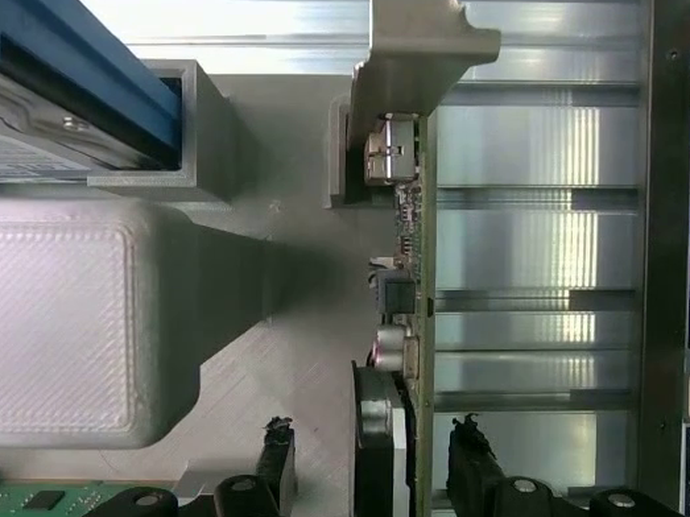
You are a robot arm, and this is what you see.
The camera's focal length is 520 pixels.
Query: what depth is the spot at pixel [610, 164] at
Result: 20.1 cm
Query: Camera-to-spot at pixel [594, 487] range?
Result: 20.1 cm
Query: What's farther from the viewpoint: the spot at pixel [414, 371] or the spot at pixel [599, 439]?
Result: the spot at pixel [599, 439]
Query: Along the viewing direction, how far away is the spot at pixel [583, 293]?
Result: 20.1 cm
